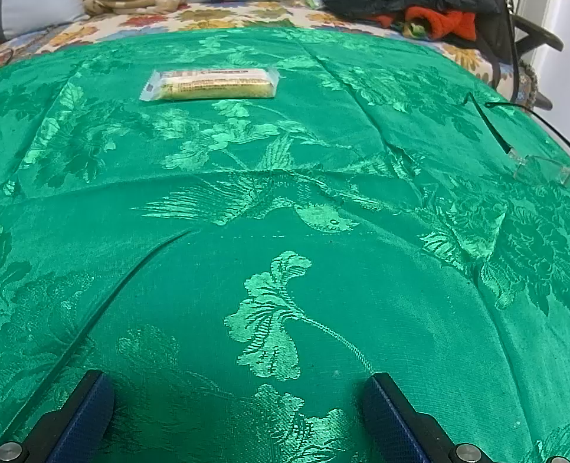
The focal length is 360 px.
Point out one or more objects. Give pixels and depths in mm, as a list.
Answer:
- green floral cloth (239, 220): 164 mm

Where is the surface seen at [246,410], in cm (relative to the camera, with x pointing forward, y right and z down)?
(10.4, -1.1, 5.6)

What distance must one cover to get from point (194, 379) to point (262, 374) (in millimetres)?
23

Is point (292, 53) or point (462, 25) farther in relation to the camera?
point (462, 25)

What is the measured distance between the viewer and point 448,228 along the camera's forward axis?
176mm

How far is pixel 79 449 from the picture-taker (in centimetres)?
7.0

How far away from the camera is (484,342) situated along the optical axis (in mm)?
130

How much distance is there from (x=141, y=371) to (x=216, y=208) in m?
0.084

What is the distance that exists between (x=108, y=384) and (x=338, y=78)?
11.92 inches

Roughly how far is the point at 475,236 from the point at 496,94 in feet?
0.999

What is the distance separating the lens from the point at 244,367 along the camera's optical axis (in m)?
0.115

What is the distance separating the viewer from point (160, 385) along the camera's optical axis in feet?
0.349

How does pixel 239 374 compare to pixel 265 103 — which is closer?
pixel 239 374

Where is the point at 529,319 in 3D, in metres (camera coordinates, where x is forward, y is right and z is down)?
(0.140, 0.118, 0.036)

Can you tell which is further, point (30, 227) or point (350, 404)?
point (30, 227)

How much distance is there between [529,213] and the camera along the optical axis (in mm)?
200

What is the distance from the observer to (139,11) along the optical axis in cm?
84.3

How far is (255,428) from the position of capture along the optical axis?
10.1 centimetres
